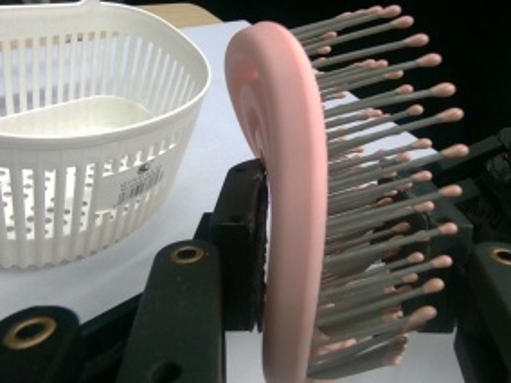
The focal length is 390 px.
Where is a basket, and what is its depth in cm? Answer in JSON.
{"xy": [56, 89], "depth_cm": 26.2}
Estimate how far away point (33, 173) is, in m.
0.163
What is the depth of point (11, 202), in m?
0.178
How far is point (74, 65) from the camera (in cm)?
26.3
